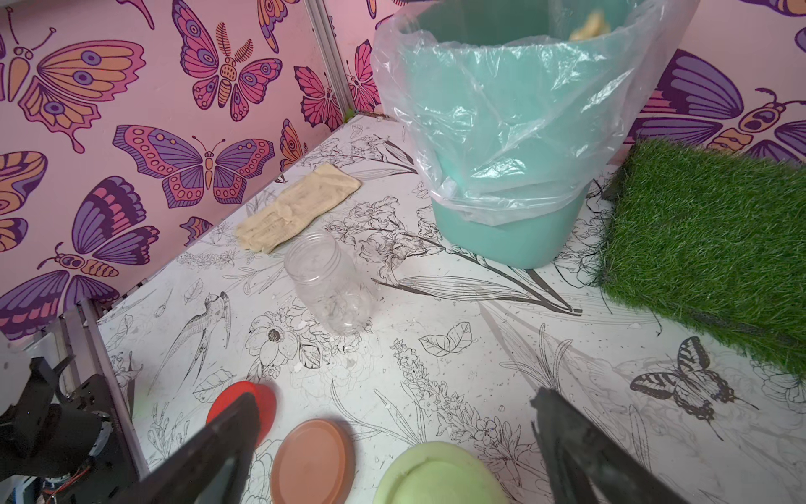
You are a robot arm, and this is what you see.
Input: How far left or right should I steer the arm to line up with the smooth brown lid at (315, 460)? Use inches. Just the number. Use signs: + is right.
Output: -3.3
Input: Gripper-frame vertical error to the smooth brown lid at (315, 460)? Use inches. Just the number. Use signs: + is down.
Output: 8.6
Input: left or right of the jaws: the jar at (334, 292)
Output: left
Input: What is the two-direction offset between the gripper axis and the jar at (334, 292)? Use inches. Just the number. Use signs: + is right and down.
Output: -2.8, 3.7
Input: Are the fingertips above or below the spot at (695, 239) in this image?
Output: below
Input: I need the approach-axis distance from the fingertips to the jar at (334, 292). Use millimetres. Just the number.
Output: 197
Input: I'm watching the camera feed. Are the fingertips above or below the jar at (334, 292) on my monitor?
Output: below
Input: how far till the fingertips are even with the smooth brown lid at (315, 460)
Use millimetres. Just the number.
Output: 102
